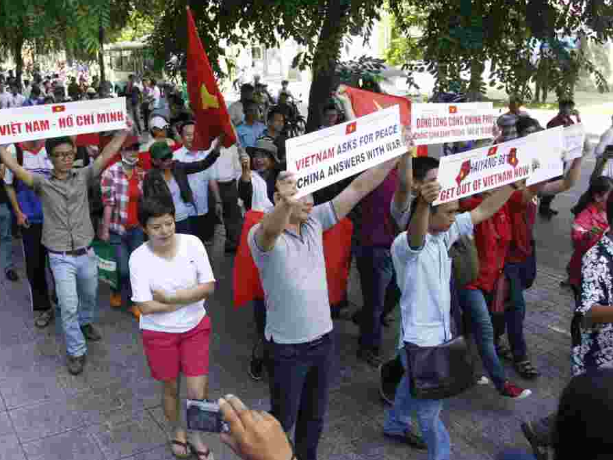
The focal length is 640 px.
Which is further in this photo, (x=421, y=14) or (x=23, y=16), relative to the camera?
(x=421, y=14)

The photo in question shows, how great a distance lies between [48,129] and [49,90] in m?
19.9

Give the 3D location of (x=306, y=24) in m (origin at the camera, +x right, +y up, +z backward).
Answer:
(0.00, 2.30, -7.21)

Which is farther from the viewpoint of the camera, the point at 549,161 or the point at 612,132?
the point at 612,132

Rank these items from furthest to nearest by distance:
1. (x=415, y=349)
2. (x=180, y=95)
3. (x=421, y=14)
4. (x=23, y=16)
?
(x=180, y=95)
(x=421, y=14)
(x=23, y=16)
(x=415, y=349)

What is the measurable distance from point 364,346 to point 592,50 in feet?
86.0

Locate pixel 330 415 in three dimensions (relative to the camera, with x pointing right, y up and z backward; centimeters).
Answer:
(17, -129, -444)

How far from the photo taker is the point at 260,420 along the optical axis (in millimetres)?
1434

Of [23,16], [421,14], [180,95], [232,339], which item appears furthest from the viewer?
[180,95]

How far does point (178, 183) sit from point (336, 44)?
2124 millimetres

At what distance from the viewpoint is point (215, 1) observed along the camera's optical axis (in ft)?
25.1

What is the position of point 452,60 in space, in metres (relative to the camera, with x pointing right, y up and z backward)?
(1.31, 1.52, -5.75)

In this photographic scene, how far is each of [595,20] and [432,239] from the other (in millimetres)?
3730

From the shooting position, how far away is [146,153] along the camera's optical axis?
21.0 ft

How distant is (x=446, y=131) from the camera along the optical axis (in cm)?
394

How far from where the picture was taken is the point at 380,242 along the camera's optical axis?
16.6 ft

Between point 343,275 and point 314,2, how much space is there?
11.0 feet

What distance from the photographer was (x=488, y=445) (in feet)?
13.4

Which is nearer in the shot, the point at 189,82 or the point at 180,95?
the point at 189,82

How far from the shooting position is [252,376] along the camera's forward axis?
4.95 metres

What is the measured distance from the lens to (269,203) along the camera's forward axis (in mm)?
5338

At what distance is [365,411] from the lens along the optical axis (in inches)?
177

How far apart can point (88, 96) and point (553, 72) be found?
14284 millimetres
